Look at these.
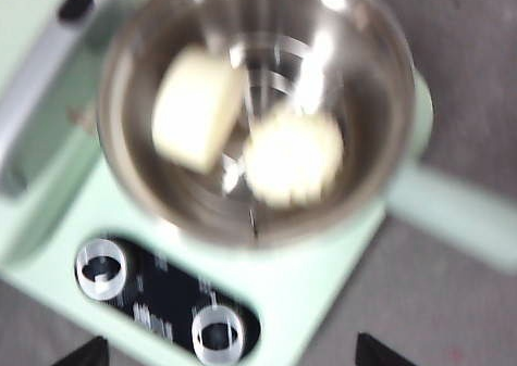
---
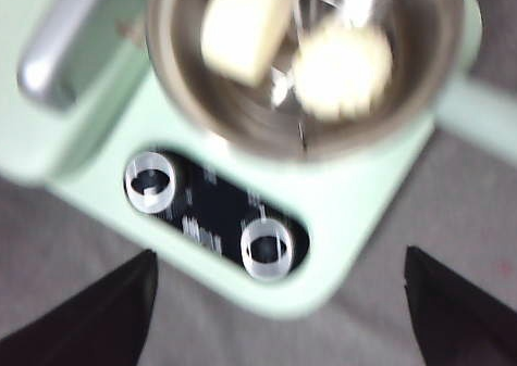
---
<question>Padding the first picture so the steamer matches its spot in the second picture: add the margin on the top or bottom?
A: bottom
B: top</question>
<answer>A</answer>
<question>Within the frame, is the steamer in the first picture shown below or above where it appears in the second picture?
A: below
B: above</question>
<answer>A</answer>
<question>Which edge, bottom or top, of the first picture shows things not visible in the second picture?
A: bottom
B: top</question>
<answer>B</answer>
